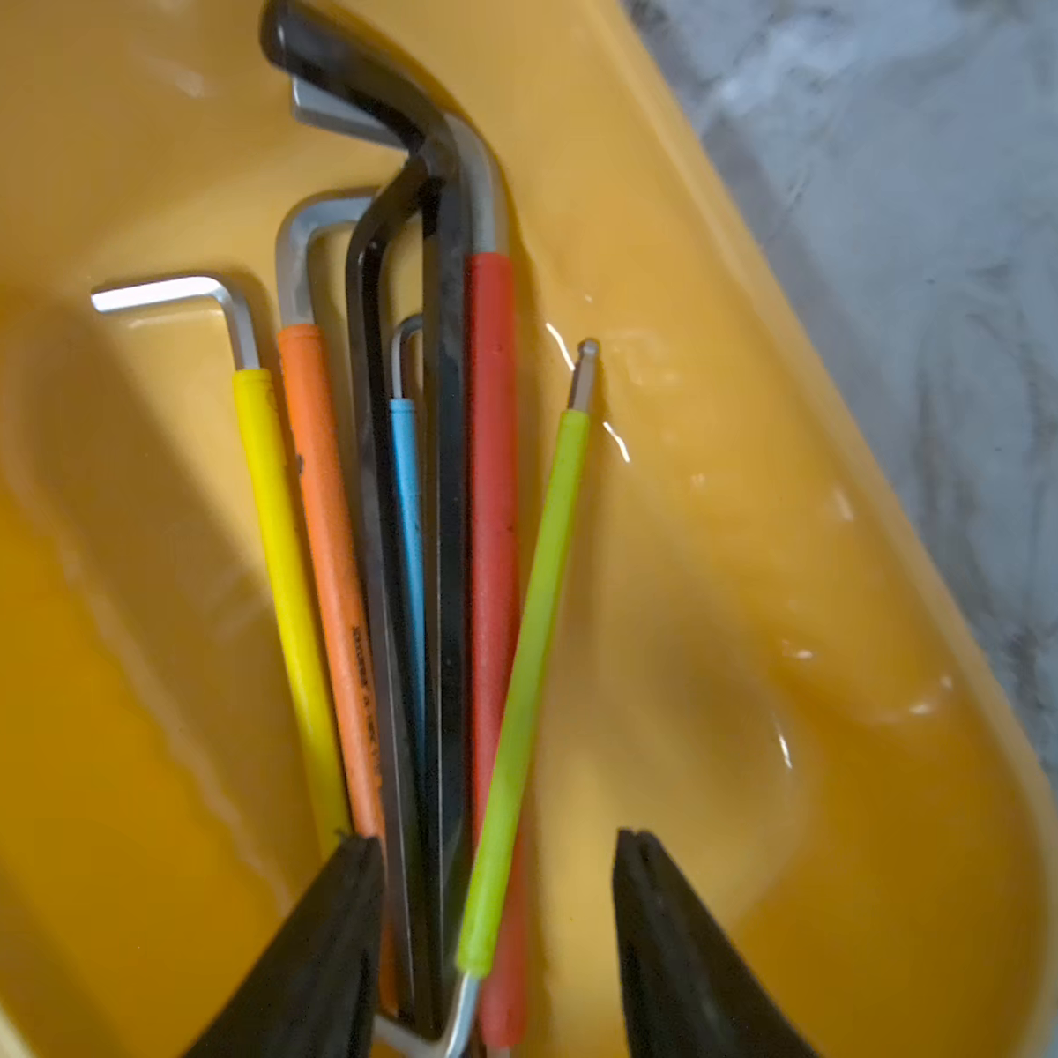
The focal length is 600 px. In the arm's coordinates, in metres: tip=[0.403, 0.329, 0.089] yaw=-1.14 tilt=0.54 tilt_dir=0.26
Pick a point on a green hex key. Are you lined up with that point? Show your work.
Green hex key: at (530, 661)
Spot straight below the gripper: (486, 776)
Gap right in the picture ≈ 0.010 m
Gap up in the picture ≈ 0.023 m
Picture right, in the arm's axes = (cos(yaw), sin(yaw)) = (cos(-1.14), sin(-1.14)) = (0.418, -0.909)
Picture up, in the arm's axes = (-sin(yaw), cos(yaw)) = (0.909, 0.418)
Move = gap right × picture right + gap up × picture up = 0.010 × (0.418, -0.909) + 0.023 × (0.909, 0.418) = (0.025, 0.001) m
Target = tip + move = (0.403, 0.329) + (0.025, 0.001) = (0.428, 0.330) m
Length of the move = √(0.025² + 0.001²) = 0.025 m
Lined up (within 0.02 m)? 0.025 ≥ 0.02, so no
